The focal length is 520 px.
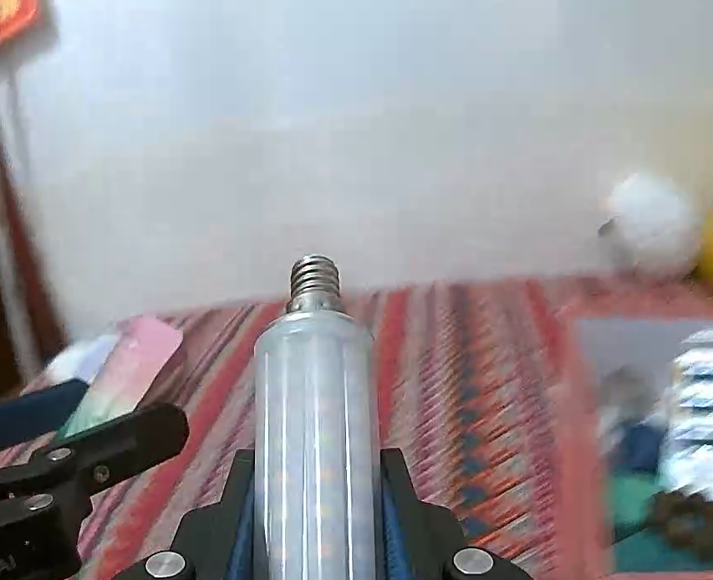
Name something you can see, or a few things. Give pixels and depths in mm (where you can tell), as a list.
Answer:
- white LED corn bulb (317, 471): 101 mm
- blister pack (710, 429): 363 mm
- pouch (130, 379)

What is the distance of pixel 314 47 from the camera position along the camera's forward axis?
0.846 metres

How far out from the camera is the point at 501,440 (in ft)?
1.668

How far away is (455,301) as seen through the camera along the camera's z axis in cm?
83.5

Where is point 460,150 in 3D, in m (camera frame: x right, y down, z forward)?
(0.187, -0.249, 0.882)

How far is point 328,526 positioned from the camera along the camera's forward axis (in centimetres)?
9.4

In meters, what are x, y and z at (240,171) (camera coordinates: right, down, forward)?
(-0.219, -0.228, 0.952)

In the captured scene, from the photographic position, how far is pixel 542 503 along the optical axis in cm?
41.6

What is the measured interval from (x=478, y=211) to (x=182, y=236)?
1.936ft

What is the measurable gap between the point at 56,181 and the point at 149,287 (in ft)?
1.105

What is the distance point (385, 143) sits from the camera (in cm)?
89.5

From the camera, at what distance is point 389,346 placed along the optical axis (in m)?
0.738

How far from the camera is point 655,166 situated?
833 mm

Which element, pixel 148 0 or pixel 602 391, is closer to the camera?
pixel 602 391

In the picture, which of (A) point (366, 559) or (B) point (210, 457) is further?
(B) point (210, 457)

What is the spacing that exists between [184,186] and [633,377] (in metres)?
0.858

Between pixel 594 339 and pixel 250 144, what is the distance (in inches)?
27.60
